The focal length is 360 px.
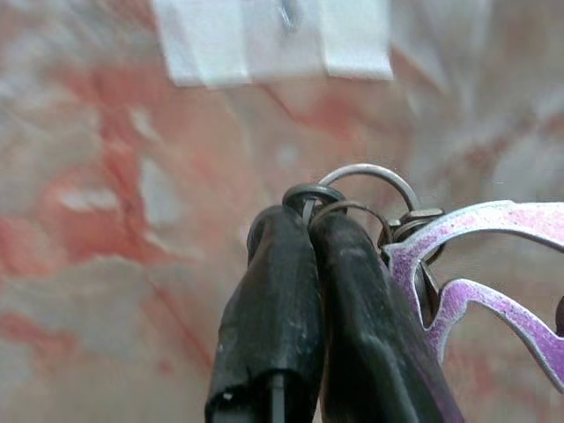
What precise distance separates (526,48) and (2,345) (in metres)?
0.324

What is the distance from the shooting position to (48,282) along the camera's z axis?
0.180 meters

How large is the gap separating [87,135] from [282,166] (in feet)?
0.303

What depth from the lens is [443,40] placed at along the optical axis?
6.94 inches

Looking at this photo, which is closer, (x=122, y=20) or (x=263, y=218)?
(x=263, y=218)

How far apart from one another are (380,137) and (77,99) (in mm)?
146

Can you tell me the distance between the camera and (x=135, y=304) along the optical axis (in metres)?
0.197

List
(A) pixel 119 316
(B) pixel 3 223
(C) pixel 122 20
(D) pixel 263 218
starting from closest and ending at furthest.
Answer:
(D) pixel 263 218 < (C) pixel 122 20 < (B) pixel 3 223 < (A) pixel 119 316

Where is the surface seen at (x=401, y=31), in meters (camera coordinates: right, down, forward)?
(0.058, -0.085, 0.169)

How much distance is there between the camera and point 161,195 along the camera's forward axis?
0.176 m

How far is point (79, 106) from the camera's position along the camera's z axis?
5.96 inches

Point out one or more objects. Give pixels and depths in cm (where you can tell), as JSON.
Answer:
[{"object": "key ring", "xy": [366, 189]}, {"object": "purple tag", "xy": [455, 298], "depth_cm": 9.3}]

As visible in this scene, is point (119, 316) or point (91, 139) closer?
point (91, 139)

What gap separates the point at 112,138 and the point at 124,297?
88mm

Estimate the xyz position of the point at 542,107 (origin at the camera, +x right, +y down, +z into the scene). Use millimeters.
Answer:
(157, -60, 209)

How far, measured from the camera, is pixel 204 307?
0.208 meters

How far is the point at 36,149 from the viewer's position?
0.154 metres

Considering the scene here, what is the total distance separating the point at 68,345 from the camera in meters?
0.197
